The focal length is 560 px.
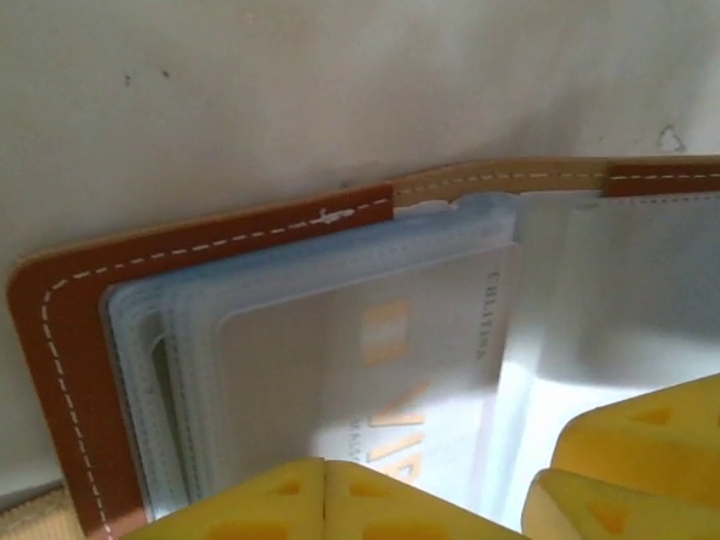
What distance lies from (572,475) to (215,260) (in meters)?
0.063

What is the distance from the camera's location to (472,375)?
0.108 meters

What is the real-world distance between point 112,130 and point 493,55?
0.205ft

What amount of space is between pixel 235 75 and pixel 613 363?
94mm

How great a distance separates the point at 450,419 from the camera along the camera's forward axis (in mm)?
110

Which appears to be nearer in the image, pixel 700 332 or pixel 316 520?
pixel 316 520

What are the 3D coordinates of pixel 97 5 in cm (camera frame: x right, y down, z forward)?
(-3.0, -3.0, 6.2)

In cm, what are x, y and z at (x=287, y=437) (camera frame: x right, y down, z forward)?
(-1.2, 2.7, 9.0)

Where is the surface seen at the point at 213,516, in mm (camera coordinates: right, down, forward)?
(-19, 31, 69)

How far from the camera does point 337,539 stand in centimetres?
6.5

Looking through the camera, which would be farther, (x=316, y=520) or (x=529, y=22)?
(x=529, y=22)

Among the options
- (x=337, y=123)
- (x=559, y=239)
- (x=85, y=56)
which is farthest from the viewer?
(x=559, y=239)

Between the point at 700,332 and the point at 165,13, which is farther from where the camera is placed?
the point at 700,332

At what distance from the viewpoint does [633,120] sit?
0.405ft

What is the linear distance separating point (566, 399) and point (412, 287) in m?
0.055

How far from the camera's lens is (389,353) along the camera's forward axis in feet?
0.308

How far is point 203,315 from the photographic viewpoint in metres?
0.074

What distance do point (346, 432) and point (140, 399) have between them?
0.117ft

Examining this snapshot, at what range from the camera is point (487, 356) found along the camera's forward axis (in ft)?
0.355

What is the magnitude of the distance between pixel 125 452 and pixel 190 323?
26mm

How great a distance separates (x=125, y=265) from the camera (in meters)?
0.072

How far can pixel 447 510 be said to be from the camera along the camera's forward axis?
0.072 metres

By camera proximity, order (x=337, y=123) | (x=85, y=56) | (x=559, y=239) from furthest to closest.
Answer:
(x=559, y=239) > (x=337, y=123) > (x=85, y=56)
